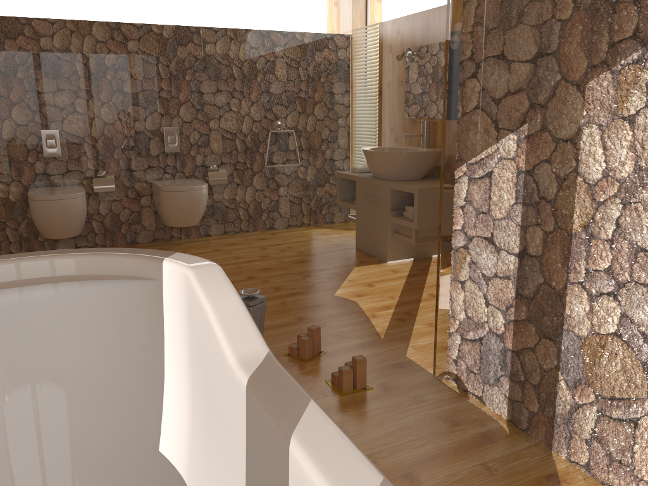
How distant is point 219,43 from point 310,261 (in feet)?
6.46

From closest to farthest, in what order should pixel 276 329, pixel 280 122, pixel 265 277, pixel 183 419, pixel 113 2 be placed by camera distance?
1. pixel 183 419
2. pixel 276 329
3. pixel 265 277
4. pixel 113 2
5. pixel 280 122

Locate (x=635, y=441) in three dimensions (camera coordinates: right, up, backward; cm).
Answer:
(81, -52, -146)

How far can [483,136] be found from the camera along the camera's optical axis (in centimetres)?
185

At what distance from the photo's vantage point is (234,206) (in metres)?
4.88

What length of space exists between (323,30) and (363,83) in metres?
0.57

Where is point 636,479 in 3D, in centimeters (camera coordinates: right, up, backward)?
(82, -62, -147)

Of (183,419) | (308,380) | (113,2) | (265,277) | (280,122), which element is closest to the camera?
(183,419)

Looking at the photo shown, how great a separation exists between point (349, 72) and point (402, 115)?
0.91 m

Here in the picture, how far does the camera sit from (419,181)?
12.7ft

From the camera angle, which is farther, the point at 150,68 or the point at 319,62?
the point at 319,62

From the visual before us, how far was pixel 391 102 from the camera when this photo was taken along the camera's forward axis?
15.1ft

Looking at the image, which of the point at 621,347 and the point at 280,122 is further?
the point at 280,122

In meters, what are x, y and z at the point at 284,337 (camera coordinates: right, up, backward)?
(-0.19, -0.45, -2.67)

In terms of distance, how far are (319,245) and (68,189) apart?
1.92 metres

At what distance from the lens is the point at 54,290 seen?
1456mm

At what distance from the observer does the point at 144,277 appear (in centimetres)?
144

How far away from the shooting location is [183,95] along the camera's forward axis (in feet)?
14.8

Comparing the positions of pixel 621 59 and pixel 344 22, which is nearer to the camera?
pixel 621 59

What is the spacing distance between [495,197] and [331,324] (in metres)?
1.26

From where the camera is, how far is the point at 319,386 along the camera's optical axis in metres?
2.20

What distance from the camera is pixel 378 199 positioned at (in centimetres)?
397

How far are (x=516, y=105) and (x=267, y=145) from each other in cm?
328
